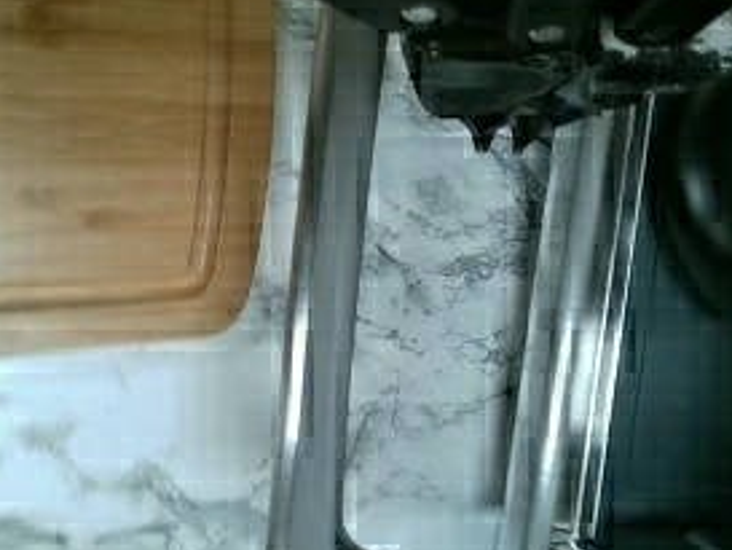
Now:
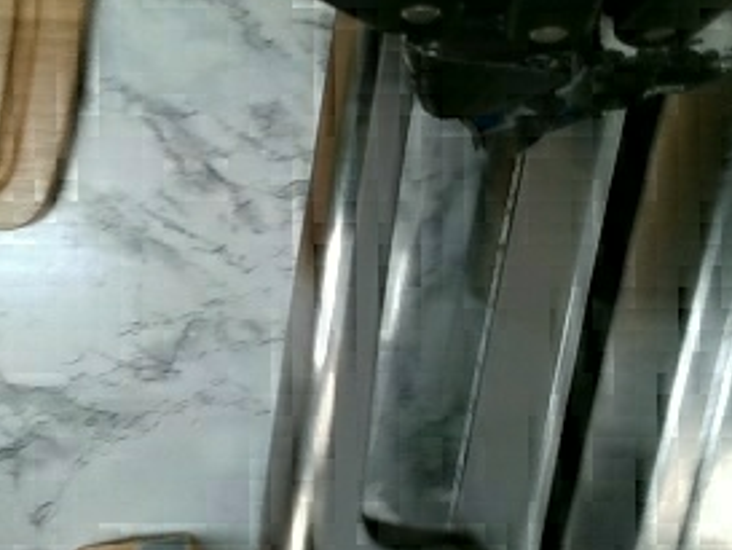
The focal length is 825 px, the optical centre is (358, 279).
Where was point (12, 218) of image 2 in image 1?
[205, 324]
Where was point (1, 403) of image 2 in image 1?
[183, 524]
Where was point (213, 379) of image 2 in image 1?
[391, 471]
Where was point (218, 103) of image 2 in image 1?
[388, 182]
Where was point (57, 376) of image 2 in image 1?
[241, 487]
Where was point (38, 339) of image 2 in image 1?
[219, 449]
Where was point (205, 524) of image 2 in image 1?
out of view
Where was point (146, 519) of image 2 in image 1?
out of view
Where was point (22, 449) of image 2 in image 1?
out of view
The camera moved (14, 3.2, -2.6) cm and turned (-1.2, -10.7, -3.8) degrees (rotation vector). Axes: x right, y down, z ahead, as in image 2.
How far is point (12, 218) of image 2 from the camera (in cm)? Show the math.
Match in image 1: (205, 324)
Lens distortion: small
Without the rotation = (205, 324) rotated by (1.2, 10.7, 3.8) degrees = (359, 301)
Disparity in x = 359 - 12 = 347 px
Pixels from centre = 359 - 358 = 1 px
Depth = (focal length × move right - pixels from centre × move ahead) / disparity = (825 × 14 - 1 × (-2.6)) / 347 = (11550 - (-2.6)) / 347 = 11552.6 / 347 = 33.3 cm
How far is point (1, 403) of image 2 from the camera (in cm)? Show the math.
Match in image 1: (183, 524)
Lens distortion: small
Without the rotation = (183, 524) rotated by (1.2, 10.7, 3.8) degrees = (325, 493)
Disparity in x = 325 - 1 = 324 px
Pixels from centre = 325 - 358 = -33 px
Depth = (focal length × move right - pixels from centre × move ahead) / disparity = (825 × 14 - (-33) × (-2.6)) / 324 = (11550 - 85.8) / 324 = 11464.2 / 324 = 35.4 cm
